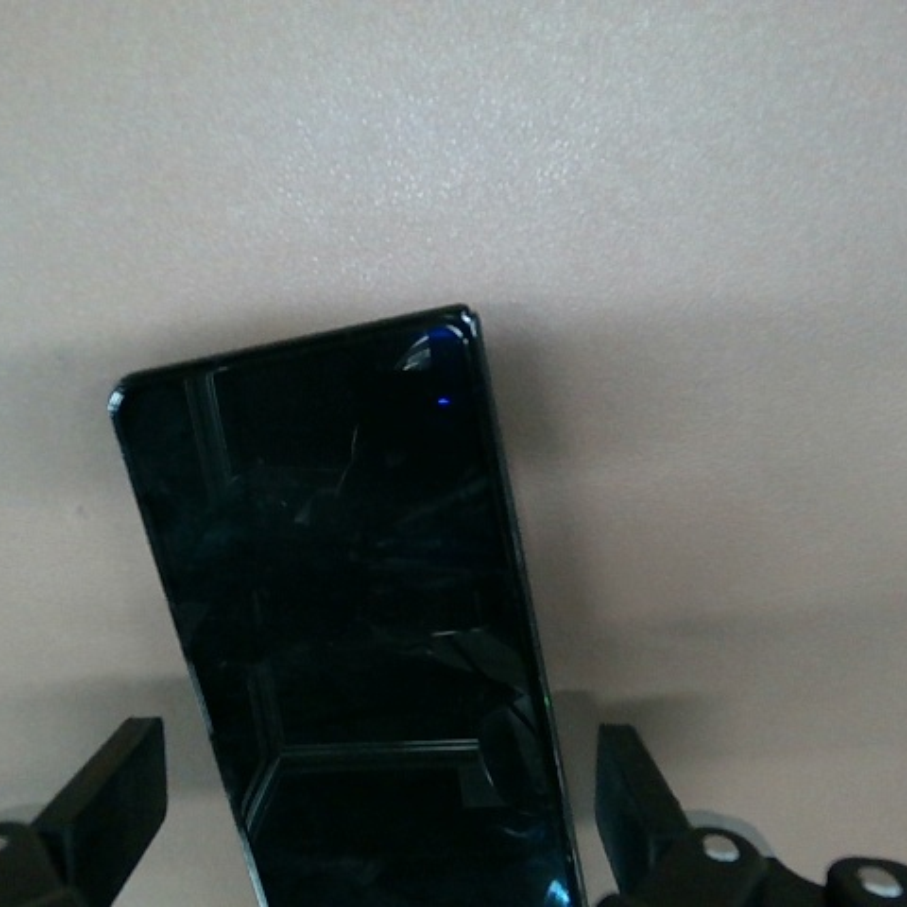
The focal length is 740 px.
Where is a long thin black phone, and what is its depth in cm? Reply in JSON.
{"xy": [320, 477], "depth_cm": 12.6}
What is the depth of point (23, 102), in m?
0.129
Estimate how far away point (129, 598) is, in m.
0.152
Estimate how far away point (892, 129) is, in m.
0.128
